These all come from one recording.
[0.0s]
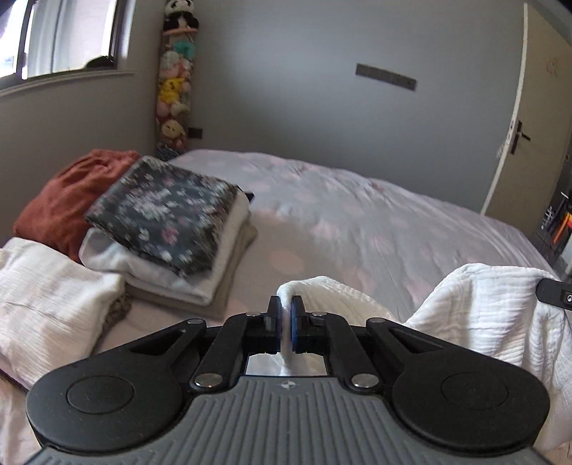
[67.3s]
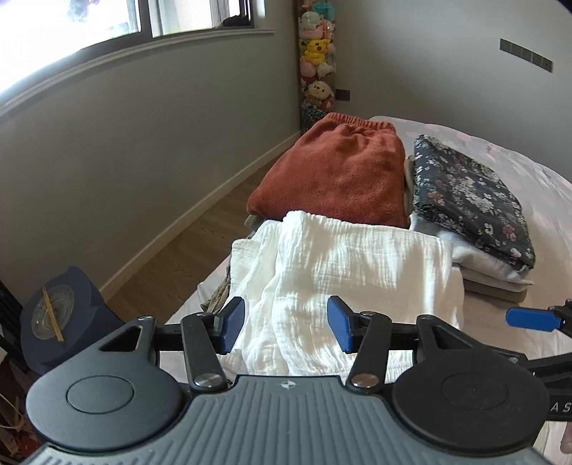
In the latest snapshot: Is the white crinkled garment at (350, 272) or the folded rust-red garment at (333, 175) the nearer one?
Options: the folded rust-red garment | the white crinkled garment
the white crinkled garment
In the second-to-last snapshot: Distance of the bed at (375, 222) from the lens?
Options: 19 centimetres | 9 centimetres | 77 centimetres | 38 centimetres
77 centimetres
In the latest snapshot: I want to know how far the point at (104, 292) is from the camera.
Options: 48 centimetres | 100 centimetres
100 centimetres
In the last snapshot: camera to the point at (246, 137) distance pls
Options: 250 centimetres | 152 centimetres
152 centimetres
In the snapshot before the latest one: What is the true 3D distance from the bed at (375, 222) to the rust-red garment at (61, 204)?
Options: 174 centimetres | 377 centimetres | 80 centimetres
80 centimetres
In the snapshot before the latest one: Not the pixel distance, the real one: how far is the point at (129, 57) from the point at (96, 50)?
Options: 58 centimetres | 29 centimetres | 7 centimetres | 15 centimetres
29 centimetres
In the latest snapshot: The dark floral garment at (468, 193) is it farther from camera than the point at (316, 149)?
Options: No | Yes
No
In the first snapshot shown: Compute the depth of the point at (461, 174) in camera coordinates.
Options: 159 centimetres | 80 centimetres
159 centimetres
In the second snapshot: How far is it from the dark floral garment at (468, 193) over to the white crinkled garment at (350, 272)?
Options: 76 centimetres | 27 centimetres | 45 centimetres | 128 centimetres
27 centimetres
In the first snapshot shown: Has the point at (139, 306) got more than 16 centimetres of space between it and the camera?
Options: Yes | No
Yes
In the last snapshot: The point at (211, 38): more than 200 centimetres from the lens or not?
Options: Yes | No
No
